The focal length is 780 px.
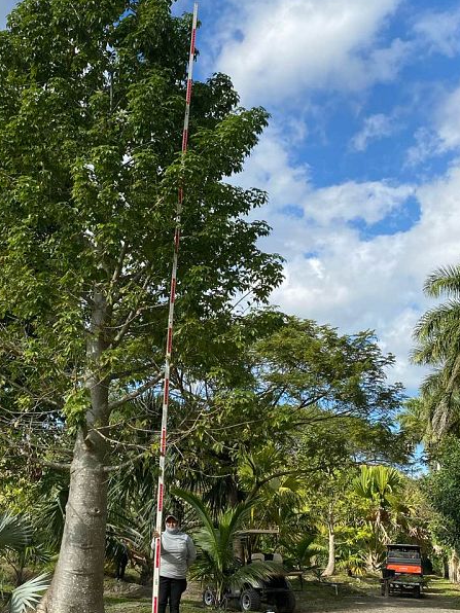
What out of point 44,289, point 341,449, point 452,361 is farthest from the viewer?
point 452,361

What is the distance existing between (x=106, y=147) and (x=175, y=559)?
557cm

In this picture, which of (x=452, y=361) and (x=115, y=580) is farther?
(x=452, y=361)

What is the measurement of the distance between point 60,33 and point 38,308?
15.0ft

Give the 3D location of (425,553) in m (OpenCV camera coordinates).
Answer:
(11.97, 15.21, 49.23)

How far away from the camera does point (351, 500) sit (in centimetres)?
3958

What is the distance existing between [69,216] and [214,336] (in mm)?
2647

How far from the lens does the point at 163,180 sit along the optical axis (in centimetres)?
1054

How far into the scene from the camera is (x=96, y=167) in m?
10.4

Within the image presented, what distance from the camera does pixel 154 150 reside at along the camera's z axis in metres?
11.5

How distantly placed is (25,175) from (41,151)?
0.43 meters

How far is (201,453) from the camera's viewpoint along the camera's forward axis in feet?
44.0

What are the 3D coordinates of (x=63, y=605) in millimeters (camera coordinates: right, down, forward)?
(-2293, 4103, 10652)

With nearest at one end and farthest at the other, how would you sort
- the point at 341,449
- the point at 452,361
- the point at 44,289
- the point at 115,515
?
the point at 44,289, the point at 341,449, the point at 115,515, the point at 452,361

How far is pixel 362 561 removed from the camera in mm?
41244

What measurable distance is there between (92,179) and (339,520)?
112 feet

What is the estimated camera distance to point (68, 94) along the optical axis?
37.2ft

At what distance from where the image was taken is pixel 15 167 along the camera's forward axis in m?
11.5

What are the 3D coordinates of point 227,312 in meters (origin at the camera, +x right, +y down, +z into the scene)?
(-0.04, 0.08, 11.45)

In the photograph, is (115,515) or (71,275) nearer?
(71,275)

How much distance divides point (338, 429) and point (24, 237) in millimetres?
10684

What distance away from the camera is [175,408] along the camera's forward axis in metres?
12.5

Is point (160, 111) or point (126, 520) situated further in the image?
point (126, 520)
